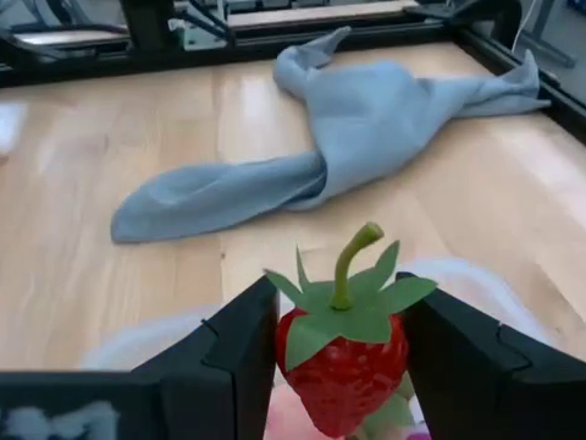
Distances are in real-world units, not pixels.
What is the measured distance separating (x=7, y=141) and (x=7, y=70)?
12.8 centimetres

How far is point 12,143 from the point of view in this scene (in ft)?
1.173

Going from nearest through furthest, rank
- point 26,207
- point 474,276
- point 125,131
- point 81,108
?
point 474,276 → point 26,207 → point 125,131 → point 81,108

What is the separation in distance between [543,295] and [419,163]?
0.135 m

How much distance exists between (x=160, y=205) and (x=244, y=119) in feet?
0.502

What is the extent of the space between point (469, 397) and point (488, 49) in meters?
0.462

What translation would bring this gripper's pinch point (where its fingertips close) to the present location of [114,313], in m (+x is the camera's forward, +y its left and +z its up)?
(0.115, 0.113, -0.034)

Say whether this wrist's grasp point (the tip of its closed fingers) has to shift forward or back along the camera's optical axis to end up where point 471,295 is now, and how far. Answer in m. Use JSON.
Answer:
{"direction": "forward", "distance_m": 0.056}

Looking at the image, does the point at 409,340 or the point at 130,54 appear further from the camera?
the point at 130,54

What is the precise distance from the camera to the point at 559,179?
292 millimetres

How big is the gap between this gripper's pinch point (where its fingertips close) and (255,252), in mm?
147

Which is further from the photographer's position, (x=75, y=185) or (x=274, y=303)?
(x=75, y=185)

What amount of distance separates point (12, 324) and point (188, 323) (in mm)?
130

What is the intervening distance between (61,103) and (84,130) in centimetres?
7.1

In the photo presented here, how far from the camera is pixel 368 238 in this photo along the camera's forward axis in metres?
0.088

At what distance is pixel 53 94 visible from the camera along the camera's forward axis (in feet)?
1.398

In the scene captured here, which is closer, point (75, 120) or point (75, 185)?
point (75, 185)

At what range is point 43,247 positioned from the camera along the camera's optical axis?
0.263 m

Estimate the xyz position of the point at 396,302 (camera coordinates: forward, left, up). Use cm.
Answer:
(8.8, -2.3, -1.8)

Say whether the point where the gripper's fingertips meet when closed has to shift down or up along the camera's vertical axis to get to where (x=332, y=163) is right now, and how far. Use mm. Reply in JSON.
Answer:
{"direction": "up", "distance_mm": 57}

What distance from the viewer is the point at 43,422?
36 millimetres

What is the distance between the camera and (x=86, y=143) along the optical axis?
35.3 cm

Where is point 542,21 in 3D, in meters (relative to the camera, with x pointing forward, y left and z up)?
(2.520, -1.615, 1.283)

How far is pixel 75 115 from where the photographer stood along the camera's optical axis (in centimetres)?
39.1

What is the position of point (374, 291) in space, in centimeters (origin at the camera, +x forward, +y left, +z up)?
(9.0, -1.8, -1.6)

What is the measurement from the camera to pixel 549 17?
2.511 m

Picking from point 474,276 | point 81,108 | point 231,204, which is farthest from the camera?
point 81,108
